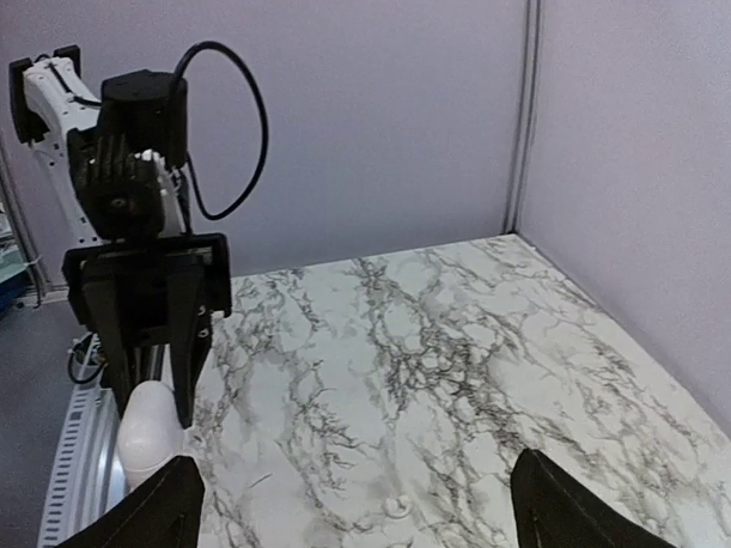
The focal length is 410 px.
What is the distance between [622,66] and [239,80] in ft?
2.045

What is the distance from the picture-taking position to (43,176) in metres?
0.572

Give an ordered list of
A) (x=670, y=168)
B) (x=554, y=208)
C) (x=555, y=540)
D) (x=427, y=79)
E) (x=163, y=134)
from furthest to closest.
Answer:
(x=554, y=208), (x=427, y=79), (x=670, y=168), (x=163, y=134), (x=555, y=540)

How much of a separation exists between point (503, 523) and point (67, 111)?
1.913ft

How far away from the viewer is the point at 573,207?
2.311 feet

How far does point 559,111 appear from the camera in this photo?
0.691m

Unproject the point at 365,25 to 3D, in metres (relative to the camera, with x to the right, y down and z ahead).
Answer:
(0.002, -0.421, 0.615)

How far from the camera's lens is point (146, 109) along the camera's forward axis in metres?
0.211

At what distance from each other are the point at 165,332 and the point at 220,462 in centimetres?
24.7

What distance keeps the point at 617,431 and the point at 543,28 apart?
0.720 meters

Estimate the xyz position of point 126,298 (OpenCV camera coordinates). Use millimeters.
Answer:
(-142, 15, 217)

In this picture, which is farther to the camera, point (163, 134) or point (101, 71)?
point (101, 71)

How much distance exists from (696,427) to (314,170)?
74.2 cm

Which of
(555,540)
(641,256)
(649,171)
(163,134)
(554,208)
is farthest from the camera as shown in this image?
(554,208)

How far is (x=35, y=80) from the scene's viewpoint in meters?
0.310

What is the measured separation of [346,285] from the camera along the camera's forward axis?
696 millimetres

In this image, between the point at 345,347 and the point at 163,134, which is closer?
the point at 163,134

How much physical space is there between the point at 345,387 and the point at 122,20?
0.649 metres

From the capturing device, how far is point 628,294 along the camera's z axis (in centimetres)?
59.3

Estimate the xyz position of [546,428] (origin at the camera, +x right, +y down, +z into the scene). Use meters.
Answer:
(0.217, 0.185, 0.439)

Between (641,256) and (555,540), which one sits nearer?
(555,540)

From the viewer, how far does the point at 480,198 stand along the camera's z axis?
2.848 feet

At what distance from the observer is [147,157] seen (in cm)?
14.6
